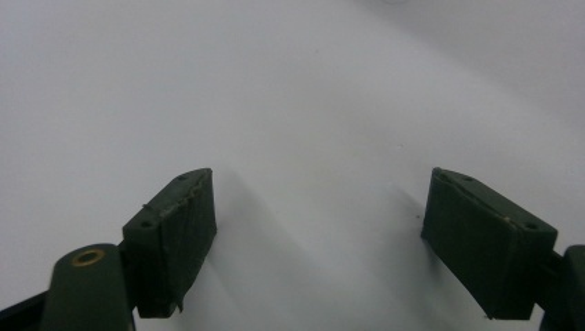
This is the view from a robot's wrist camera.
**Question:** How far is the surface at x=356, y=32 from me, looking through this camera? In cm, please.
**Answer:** 15.0 cm

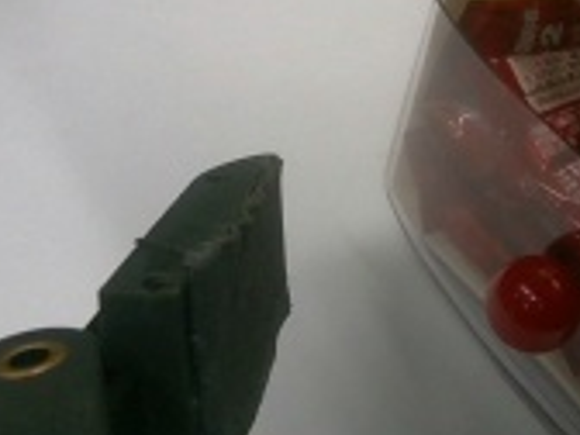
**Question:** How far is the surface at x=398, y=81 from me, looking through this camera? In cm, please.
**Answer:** 26.3 cm

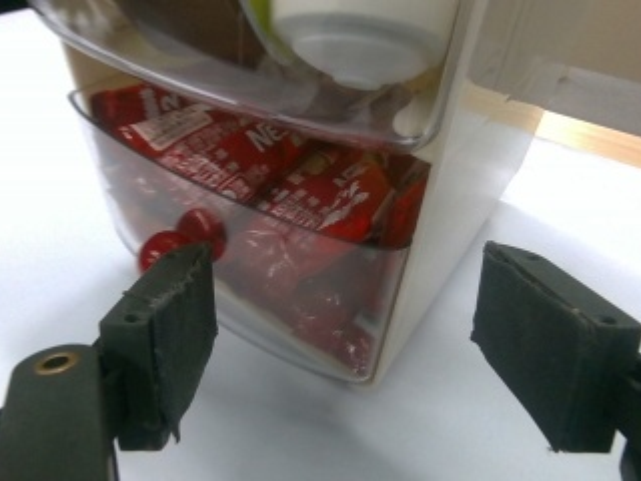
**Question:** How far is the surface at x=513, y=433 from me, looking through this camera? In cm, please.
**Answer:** 15.0 cm

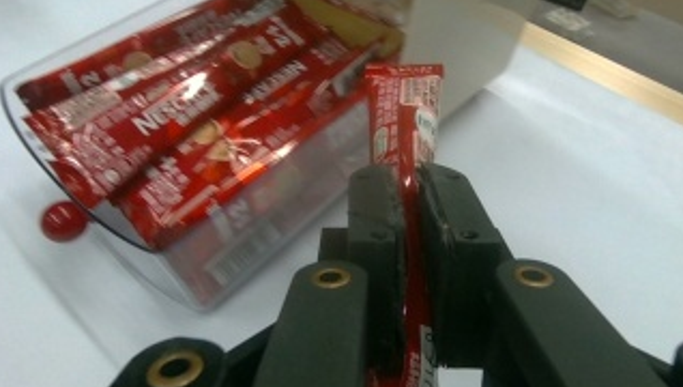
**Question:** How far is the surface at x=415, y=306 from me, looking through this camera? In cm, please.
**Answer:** 8.8 cm

